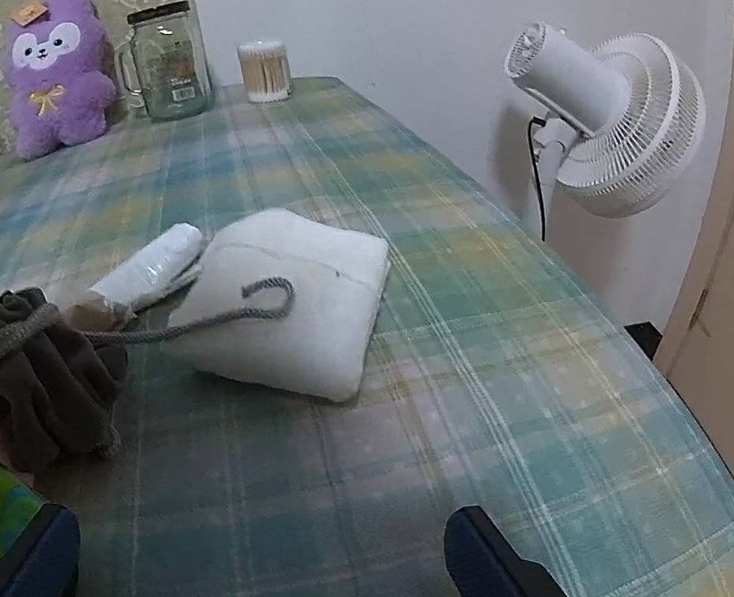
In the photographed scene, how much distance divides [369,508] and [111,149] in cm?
46.2

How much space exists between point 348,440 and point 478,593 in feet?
0.243

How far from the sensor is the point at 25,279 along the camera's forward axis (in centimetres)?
24.1

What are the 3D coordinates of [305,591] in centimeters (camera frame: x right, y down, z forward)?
(-1.3, 7.6, 10.9)

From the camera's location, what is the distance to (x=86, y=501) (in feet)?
0.415

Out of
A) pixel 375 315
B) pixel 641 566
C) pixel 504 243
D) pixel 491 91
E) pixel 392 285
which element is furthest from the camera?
pixel 491 91

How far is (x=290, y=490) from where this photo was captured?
0.444ft

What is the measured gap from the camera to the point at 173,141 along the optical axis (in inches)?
16.72

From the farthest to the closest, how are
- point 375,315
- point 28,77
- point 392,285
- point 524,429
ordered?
point 28,77 → point 392,285 → point 375,315 → point 524,429

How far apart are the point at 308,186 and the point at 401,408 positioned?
0.191 m

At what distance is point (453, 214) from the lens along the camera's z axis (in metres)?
0.276

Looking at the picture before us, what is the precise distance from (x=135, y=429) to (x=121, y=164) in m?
0.323

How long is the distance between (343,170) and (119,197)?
0.167 m

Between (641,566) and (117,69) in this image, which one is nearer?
(641,566)

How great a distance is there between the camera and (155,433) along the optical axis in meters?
0.151

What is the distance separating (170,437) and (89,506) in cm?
3.7

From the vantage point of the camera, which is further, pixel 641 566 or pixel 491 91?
pixel 491 91

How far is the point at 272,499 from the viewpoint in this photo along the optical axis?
132mm

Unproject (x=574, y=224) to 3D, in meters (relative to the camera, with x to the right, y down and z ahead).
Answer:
(0.430, -0.162, 0.929)

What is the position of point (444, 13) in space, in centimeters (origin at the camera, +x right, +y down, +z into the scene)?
(13.7, -42.6, 63.2)

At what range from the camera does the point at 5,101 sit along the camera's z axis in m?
0.502

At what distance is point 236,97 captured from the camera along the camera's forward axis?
560 mm

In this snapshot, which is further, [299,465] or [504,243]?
[504,243]
